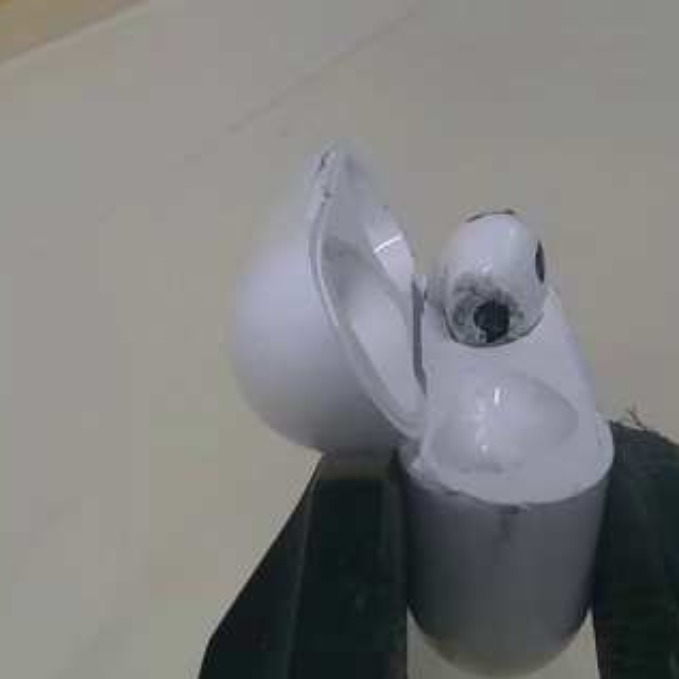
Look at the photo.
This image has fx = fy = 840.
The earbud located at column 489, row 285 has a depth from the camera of 87 mm.
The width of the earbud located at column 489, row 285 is 13 mm.
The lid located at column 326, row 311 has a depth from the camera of 70 mm.
